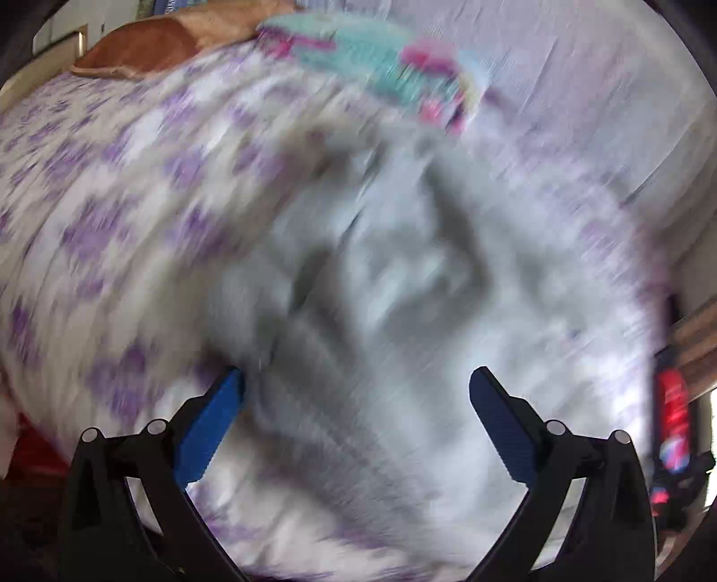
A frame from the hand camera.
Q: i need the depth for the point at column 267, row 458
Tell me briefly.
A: Maybe 11.0 cm.
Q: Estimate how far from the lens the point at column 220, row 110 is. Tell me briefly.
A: It's about 21.8 cm away.
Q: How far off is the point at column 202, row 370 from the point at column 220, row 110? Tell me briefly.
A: Just about 26.2 cm.
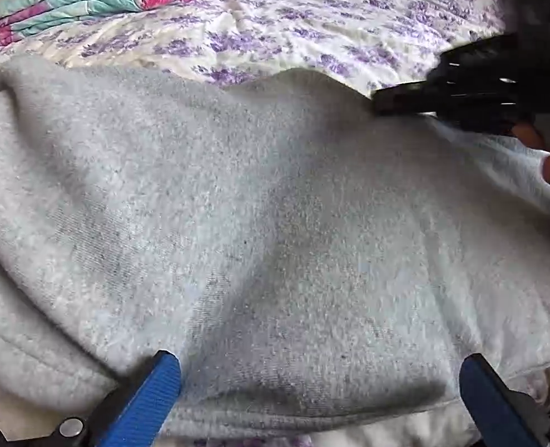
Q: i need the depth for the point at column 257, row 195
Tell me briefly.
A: Maybe 14.8 cm.
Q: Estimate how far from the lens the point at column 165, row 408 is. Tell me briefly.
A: It's about 9.1 cm away.
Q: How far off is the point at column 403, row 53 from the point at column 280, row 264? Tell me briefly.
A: Just about 36.7 cm.
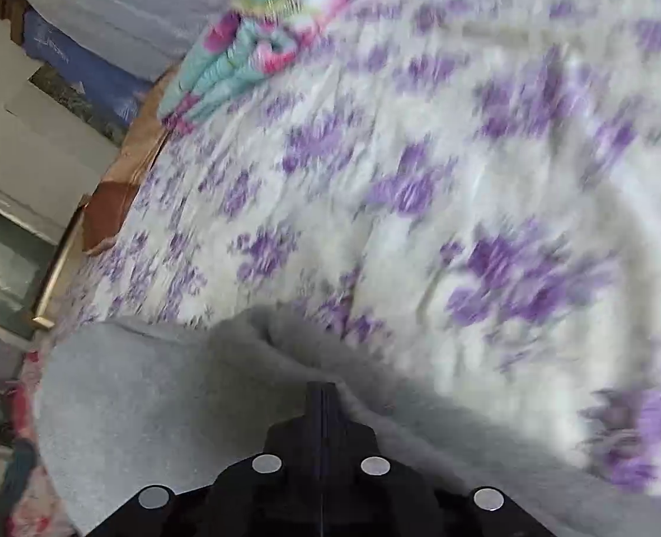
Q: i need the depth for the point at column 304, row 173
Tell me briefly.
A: Maybe 23.4 cm.
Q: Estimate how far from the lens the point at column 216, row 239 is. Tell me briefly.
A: It's about 25.0 cm away.
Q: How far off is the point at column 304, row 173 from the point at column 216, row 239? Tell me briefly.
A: Just about 7.8 cm.
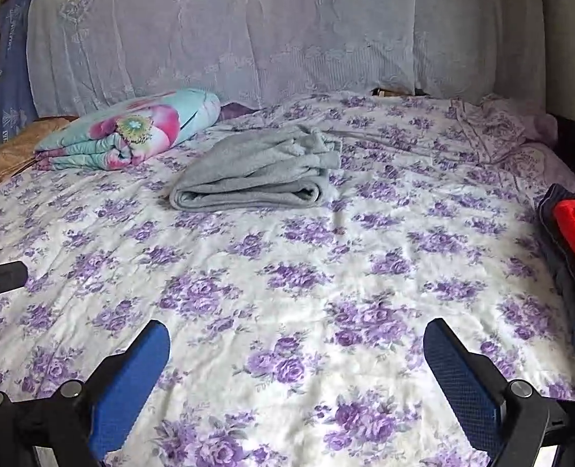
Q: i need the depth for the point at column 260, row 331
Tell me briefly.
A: Maybe 24.4 cm.
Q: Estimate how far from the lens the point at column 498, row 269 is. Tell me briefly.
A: It's about 29.9 cm away.
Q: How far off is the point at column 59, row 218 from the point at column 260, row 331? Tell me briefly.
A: Just about 39.7 cm.
